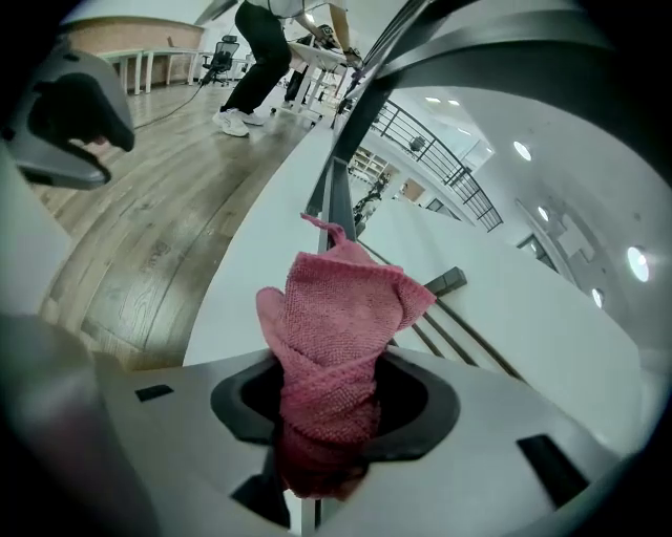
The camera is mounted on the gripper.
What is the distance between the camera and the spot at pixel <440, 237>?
Close to 172.2 centimeters.
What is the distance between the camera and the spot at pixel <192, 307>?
Close to 24.7 centimeters.
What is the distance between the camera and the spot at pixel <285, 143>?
Close to 85.4 centimeters.
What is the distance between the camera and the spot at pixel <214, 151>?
Close to 56.6 centimeters.
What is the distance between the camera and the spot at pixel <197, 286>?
Close to 27.2 centimeters.
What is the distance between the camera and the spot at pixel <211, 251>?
Close to 32.6 centimeters.
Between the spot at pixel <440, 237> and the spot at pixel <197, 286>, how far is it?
About 218.7 centimeters.
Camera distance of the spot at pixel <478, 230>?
Estimated at 127.5 centimeters.
